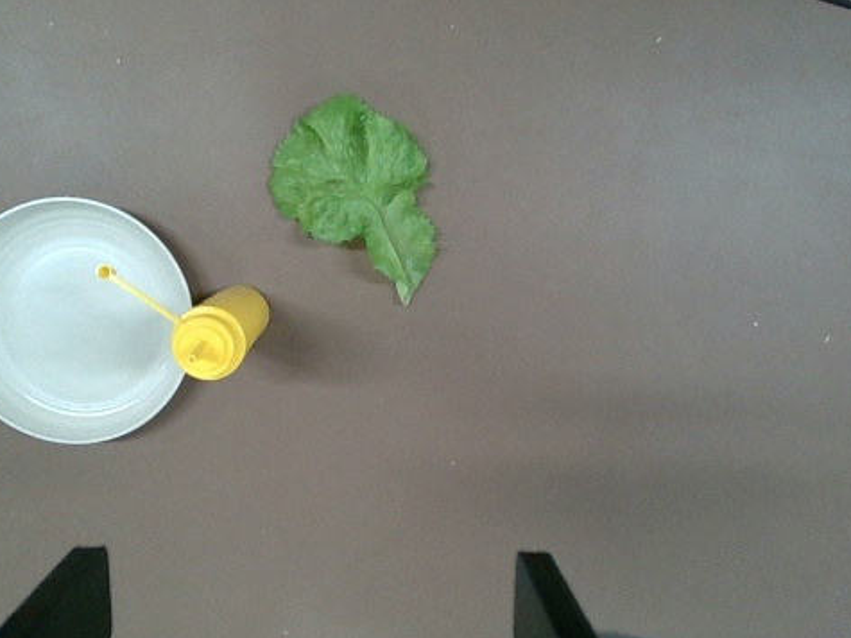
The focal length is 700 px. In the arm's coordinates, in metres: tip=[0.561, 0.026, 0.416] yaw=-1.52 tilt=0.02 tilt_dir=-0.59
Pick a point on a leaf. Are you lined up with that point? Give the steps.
Leaf: at (350, 167)
Going straight down, the gripper lands at: (341, 335)
Error right in the picture ≈ 0.009 m
Error up in the picture ≈ 0.136 m
Picture right, in the arm's axes = (cos(yaw), sin(yaw)) = (cos(-1.52), sin(-1.52)) = (0.051, -0.999)
Picture up, in the arm's axes = (-sin(yaw), cos(yaw)) = (0.999, 0.051)
Move = error right * picture right + error up * picture up = 0.009 * (0.051, -0.999) + 0.136 * (0.999, 0.051) = (0.136, -0.002) m
Target = tip + move = (0.561, 0.026) + (0.136, -0.002) = (0.697, 0.024) m
Length of the move = sqrt(0.136^2 + (-0.002)^2) = 0.136 m
Lined up (within 0.02 m)? 0.136 >= 0.02, so no
